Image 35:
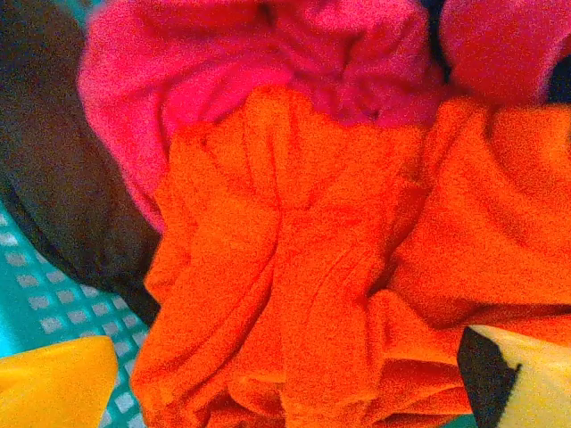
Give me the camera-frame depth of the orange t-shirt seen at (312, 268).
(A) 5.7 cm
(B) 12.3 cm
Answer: (B) 12.3 cm
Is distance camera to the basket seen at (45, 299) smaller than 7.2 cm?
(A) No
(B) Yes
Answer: (A) No
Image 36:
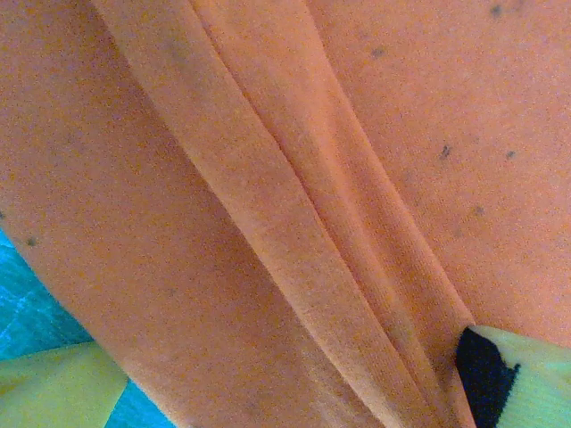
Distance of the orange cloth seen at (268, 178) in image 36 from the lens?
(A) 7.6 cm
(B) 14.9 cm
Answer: (A) 7.6 cm
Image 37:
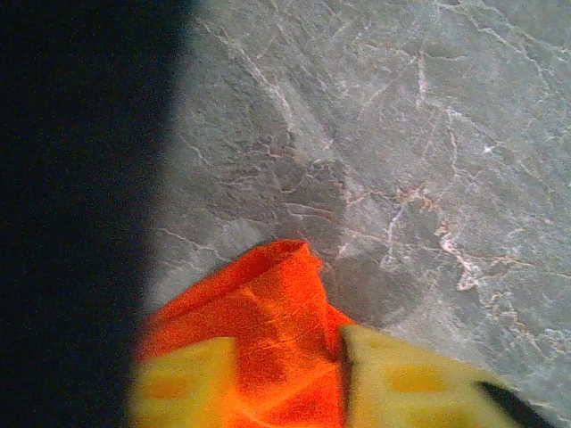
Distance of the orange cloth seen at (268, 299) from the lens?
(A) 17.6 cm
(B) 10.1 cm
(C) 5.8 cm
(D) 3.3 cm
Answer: (B) 10.1 cm
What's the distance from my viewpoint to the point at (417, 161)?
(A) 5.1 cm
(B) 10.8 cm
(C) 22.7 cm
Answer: (B) 10.8 cm
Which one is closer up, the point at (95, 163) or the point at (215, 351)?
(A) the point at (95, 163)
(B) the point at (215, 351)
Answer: (B) the point at (215, 351)
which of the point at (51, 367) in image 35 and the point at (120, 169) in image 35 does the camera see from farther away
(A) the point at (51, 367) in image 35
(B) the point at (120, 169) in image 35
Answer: (B) the point at (120, 169) in image 35
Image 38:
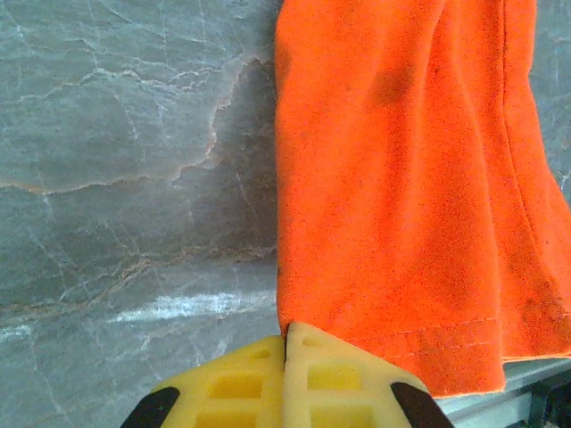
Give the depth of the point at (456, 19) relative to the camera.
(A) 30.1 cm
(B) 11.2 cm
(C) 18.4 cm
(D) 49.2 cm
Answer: (C) 18.4 cm
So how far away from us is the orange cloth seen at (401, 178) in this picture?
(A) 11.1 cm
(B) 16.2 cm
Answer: (B) 16.2 cm
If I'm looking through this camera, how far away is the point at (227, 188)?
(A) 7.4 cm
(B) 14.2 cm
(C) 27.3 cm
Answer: (B) 14.2 cm
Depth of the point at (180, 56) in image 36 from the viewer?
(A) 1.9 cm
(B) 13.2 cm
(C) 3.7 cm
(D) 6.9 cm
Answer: (D) 6.9 cm
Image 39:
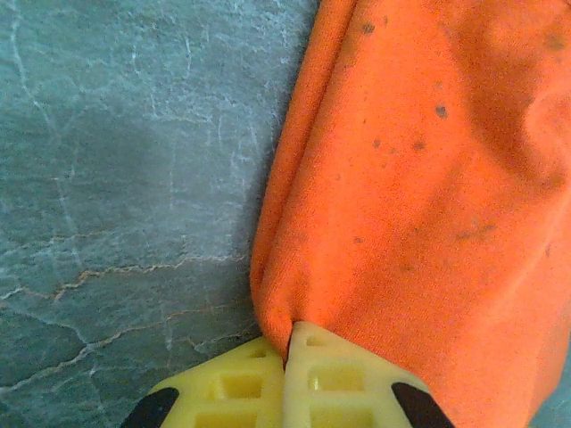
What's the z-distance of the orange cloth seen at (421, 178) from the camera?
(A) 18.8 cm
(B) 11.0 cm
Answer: (B) 11.0 cm
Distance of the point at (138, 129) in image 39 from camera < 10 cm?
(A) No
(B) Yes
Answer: (B) Yes
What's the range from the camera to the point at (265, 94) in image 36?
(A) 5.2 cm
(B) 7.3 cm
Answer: (B) 7.3 cm
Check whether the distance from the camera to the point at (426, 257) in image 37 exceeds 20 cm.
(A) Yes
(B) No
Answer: (B) No
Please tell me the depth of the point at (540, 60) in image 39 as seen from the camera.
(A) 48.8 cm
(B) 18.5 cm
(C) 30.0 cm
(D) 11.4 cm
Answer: (D) 11.4 cm
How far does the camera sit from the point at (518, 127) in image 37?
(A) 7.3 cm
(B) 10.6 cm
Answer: (B) 10.6 cm
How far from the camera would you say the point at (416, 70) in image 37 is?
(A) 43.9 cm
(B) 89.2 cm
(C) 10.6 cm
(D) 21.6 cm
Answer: (C) 10.6 cm
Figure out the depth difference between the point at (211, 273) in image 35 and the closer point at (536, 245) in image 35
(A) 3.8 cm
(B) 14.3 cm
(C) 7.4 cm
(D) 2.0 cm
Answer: (A) 3.8 cm
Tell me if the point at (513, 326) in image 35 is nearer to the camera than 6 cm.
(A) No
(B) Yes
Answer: (A) No
